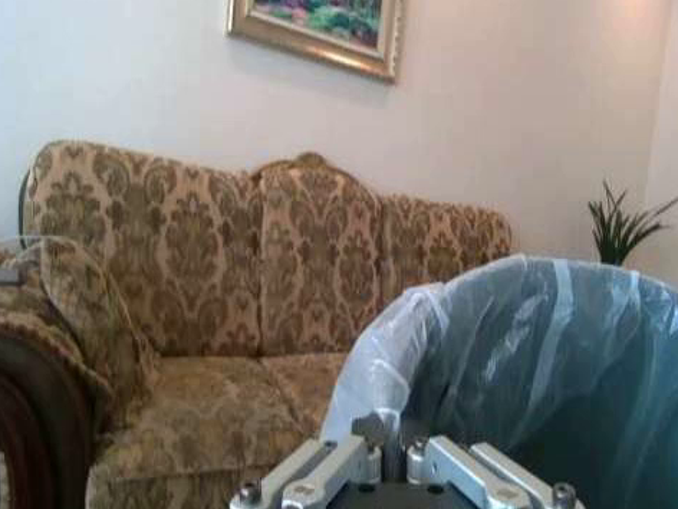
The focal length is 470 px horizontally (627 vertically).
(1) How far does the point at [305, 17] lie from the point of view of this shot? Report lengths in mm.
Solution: 2064 millimeters
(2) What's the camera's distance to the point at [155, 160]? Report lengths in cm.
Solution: 163.9 centimeters
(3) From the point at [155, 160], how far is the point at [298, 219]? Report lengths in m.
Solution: 0.525 meters
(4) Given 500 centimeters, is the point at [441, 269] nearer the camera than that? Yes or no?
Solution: yes
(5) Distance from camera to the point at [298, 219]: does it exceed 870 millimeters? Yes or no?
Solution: yes
